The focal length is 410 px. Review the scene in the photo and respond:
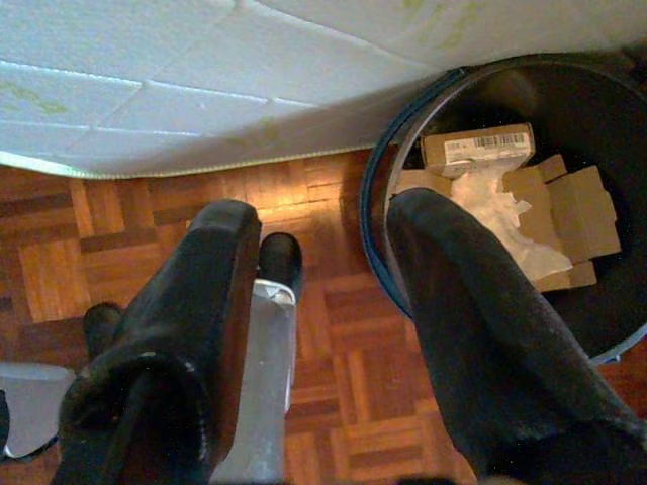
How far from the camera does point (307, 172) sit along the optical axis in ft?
2.056

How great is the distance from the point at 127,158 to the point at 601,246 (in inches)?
20.99

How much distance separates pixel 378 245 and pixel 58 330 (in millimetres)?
536

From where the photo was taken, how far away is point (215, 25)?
216 millimetres

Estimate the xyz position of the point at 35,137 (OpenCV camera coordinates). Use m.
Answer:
(-0.247, -0.087, 0.348)

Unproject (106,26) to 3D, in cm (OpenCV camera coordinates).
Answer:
(-10.7, -10.5, 19.9)

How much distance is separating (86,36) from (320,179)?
1.443 feet

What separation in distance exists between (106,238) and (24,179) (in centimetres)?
15.5

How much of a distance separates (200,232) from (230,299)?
0.018 meters

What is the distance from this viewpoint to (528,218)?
1.503 ft

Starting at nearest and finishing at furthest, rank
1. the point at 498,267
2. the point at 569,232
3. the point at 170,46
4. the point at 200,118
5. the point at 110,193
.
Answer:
1. the point at 498,267
2. the point at 170,46
3. the point at 200,118
4. the point at 569,232
5. the point at 110,193

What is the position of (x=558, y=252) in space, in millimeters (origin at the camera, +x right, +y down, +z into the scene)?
(260, 15, 442)

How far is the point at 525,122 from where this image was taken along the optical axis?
17.39 inches

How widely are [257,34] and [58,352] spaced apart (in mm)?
627

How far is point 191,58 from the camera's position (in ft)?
0.809

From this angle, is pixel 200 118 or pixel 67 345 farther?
pixel 67 345

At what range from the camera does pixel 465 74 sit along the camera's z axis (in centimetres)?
33.9

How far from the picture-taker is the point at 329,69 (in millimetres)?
300

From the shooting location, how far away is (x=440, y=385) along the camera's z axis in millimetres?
76

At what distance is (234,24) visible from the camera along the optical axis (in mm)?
218

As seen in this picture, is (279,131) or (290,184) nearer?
(279,131)

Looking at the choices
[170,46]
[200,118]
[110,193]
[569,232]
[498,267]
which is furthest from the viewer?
[110,193]

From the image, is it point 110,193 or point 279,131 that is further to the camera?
point 110,193
